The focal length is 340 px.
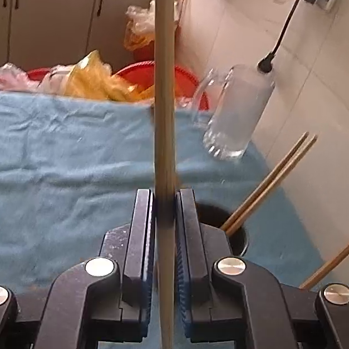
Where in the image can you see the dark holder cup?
(232,232)

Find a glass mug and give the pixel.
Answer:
(232, 113)

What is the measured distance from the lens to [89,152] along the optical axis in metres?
0.521

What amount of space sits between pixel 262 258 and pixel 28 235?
1.022 ft

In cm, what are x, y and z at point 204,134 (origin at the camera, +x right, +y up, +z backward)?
(5.6, 7.4, -64.2)

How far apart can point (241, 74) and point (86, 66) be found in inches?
18.59

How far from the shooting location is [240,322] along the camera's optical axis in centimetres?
7.4

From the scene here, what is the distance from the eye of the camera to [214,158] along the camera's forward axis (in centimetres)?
59.7

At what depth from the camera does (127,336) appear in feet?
0.249

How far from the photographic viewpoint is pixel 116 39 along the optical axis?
4.753ft

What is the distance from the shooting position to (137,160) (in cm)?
53.9

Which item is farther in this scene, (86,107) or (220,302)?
(86,107)

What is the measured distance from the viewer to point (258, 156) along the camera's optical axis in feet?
2.100

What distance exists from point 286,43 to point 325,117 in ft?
0.693

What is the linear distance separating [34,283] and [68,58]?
52.32 inches

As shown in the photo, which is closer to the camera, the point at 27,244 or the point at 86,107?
the point at 27,244

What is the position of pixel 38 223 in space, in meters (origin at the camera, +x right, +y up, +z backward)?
(-0.167, -0.066, -0.402)

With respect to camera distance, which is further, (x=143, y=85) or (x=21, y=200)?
(x=143, y=85)

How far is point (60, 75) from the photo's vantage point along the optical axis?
898 millimetres
